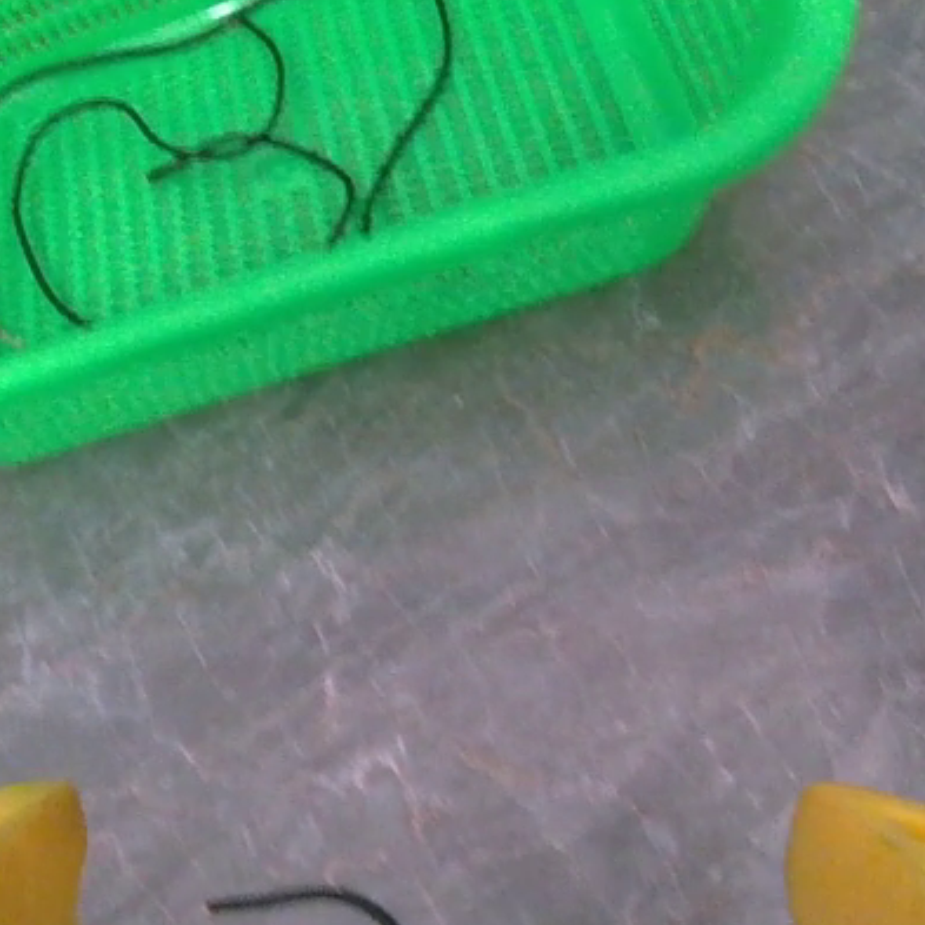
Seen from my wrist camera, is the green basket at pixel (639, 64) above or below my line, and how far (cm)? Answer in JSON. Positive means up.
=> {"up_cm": 6.2}
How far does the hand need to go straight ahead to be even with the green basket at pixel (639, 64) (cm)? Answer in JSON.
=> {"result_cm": 32.9}
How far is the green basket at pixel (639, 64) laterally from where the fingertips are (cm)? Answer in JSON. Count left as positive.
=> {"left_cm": -8.0}
